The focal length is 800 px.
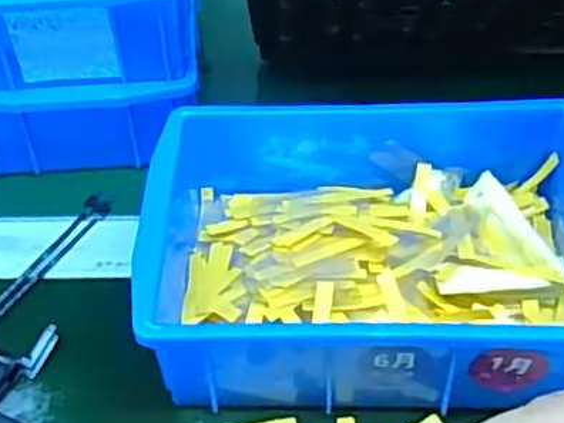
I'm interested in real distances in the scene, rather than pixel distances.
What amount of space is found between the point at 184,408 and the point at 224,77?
329 millimetres

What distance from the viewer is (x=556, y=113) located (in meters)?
0.379

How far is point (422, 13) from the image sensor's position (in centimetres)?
46.8

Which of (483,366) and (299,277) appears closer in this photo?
(483,366)

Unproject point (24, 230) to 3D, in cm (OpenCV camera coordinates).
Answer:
(-13.8, 1.0, 42.9)

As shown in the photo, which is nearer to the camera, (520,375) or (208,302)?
(520,375)

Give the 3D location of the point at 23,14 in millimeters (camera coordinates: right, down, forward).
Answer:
(-126, -95, 379)

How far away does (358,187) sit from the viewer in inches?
16.29

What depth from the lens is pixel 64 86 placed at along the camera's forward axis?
0.411 metres

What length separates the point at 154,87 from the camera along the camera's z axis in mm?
409

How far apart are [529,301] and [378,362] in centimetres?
8.5

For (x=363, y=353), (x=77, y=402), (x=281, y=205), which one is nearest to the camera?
(x=363, y=353)

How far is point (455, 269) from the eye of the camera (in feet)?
1.174

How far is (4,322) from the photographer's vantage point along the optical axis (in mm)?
379

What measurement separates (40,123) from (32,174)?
1.52 inches

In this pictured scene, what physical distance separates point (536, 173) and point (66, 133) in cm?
24.9

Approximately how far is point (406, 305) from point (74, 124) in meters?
0.206

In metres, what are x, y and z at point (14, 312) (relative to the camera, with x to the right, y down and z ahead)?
(-0.127, 0.047, 0.383)

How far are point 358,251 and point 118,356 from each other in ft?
0.393

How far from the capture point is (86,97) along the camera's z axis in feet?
1.356

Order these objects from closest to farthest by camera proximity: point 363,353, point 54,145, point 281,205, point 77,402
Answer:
point 363,353 < point 77,402 < point 281,205 < point 54,145

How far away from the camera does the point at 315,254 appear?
371mm

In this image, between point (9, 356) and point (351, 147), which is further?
point (351, 147)
